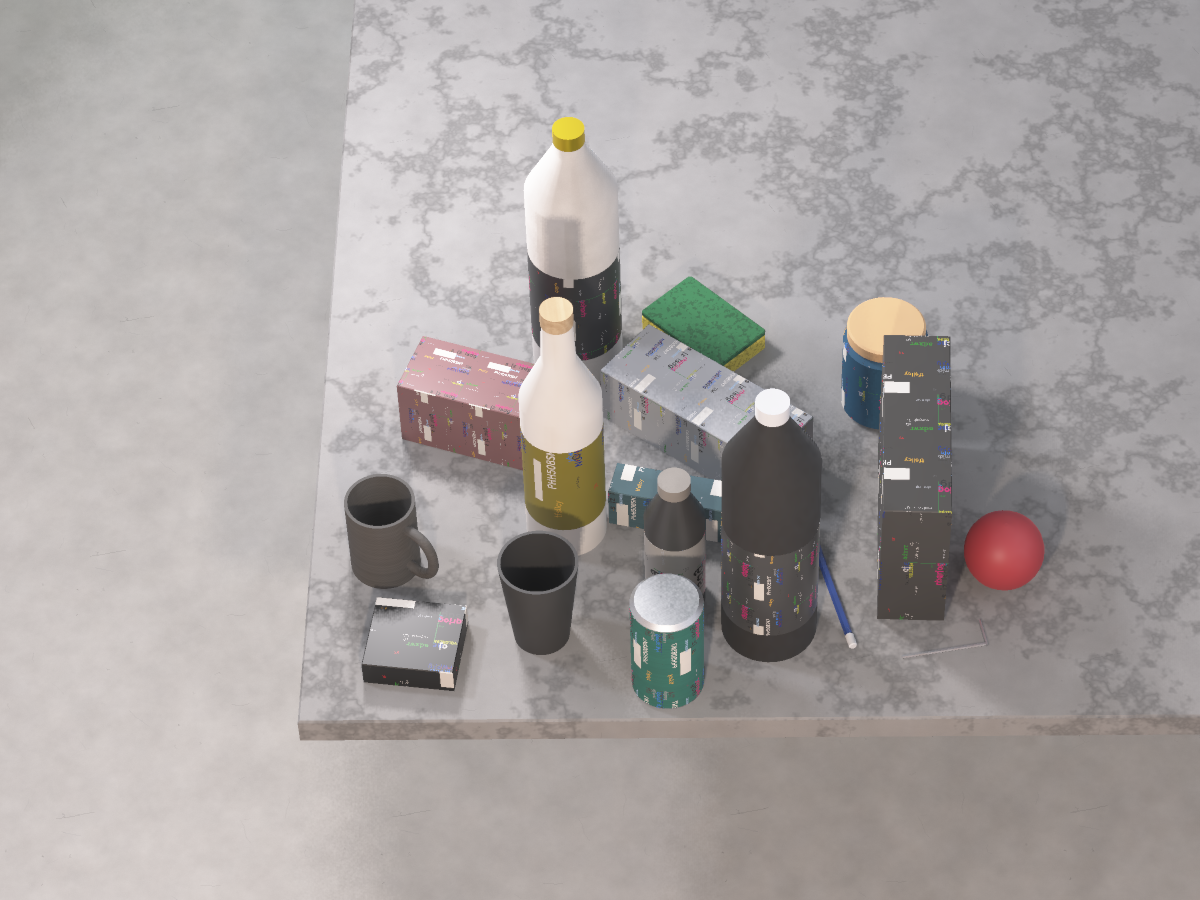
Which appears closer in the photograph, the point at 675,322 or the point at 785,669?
the point at 785,669

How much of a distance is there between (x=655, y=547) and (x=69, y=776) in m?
1.034

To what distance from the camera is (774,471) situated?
315.5 centimetres

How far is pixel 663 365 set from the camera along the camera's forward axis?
3489 millimetres

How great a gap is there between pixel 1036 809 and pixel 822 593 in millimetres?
724

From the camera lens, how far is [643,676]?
3.281 metres

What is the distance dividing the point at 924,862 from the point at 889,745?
0.524ft

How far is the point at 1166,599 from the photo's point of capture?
3.377 m

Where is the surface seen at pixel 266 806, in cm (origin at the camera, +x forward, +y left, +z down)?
(403.7, 36.8, 39.4)

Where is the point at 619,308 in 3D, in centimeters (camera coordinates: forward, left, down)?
(352.4, -1.9, -13.6)

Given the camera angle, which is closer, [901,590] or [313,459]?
[901,590]

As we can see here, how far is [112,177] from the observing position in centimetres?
468.0

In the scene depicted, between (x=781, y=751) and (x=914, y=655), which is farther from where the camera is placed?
(x=781, y=751)

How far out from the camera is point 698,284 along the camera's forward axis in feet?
11.855

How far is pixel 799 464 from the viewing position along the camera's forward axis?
316.1 cm

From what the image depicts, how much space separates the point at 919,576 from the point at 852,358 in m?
0.251

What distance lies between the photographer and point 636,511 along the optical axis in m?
3.428
